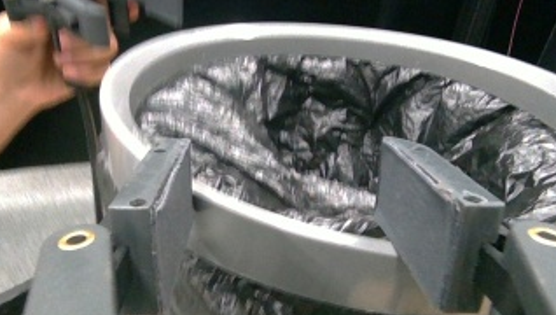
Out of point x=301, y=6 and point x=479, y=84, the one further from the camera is point x=301, y=6.
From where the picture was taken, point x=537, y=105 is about 22.8cm away.
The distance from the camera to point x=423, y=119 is 28.2cm.
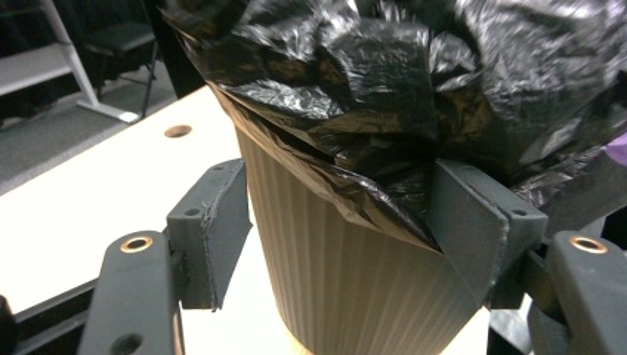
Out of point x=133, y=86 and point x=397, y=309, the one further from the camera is point x=133, y=86.
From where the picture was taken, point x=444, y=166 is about 9.4cm away.
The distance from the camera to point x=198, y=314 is 30.7cm.
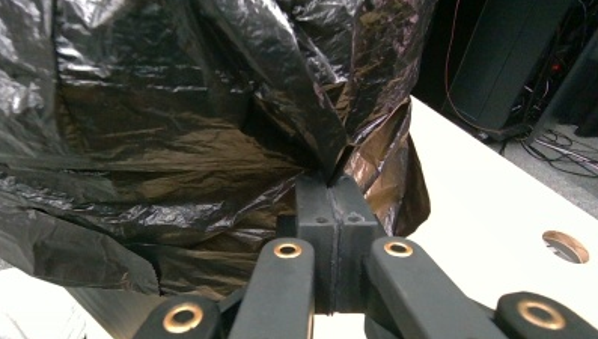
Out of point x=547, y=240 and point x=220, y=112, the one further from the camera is point x=547, y=240.
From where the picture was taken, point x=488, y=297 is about 34.0cm away.
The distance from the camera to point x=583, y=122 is 187.0cm.
